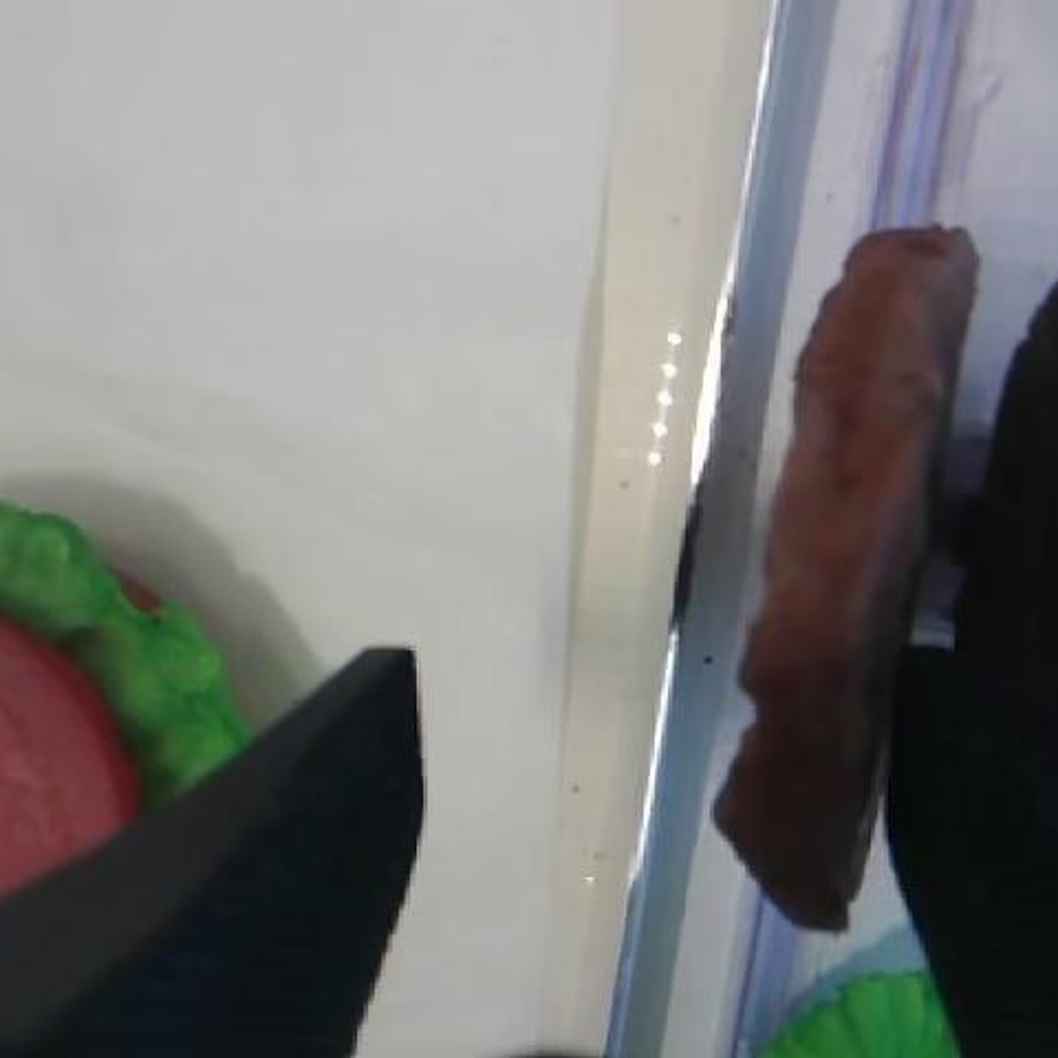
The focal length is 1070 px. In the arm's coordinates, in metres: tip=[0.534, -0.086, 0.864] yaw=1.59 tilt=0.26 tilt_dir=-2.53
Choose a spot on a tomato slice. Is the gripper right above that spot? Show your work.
Tomato slice: at (40, 776)
Going straight down, the gripper lands at: (712, 563)
Offset right in the picture: about -0.113 m
Offset up in the picture: about -0.034 m
Picture right, in the arm's axes = (cos(yaw), sin(yaw)) = (cos(1.59), sin(1.59)) = (-0.019, 1.000)
Picture up, in the arm's axes = (-sin(yaw), cos(yaw)) = (-1.000, -0.019)
Move = offset right * picture right + offset up * picture up = -0.113 * (-0.019, 1.000) + (-0.034) * (-1.000, -0.019) = (0.036, -0.112) m
Target = tip + move = (0.534, -0.086) + (0.036, -0.112) = (0.570, -0.198) m
Distance to move = sqrt(0.036^2 + (-0.112)^2) = 0.118 m
Lined up (within 0.02 m)? 0.118 >= 0.02, so no
